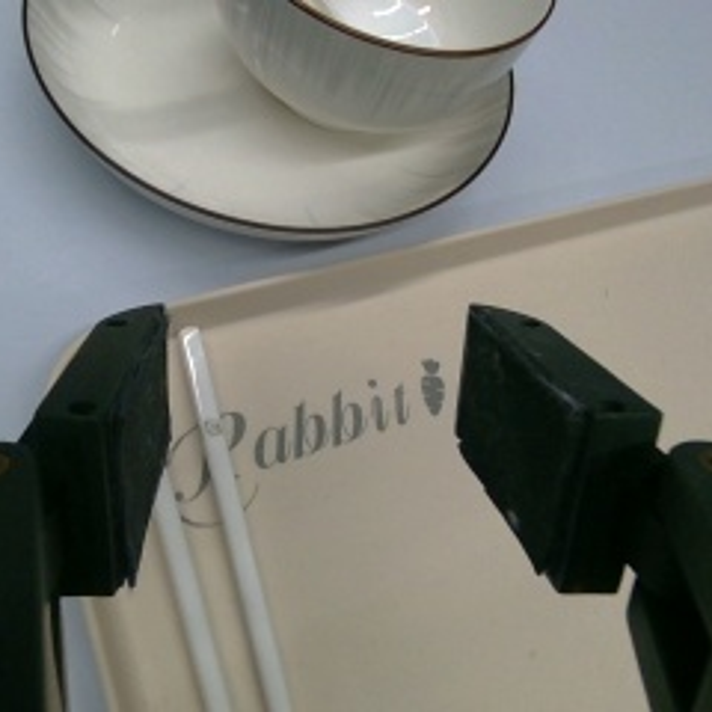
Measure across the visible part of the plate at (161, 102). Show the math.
Physical size ≈ 15.1 cm
Edge pixels: (36, 70), (471, 177)
Size in pixels = √((471 − 36)² + (177 − 70)²) = 448 px
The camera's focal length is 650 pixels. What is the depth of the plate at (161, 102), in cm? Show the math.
Depth = focal length × physical size ÷ size in pixels = 650 × 15.1 ÷ 448 = 21.9 cm
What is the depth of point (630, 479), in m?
0.08
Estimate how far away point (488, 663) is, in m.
0.19
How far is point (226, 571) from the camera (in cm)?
18.4
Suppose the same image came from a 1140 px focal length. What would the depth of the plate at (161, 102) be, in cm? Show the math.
Depth = focal length × physical size ÷ size in pixels = 1140 × 15.1 ÷ 448 = 38.4 cm
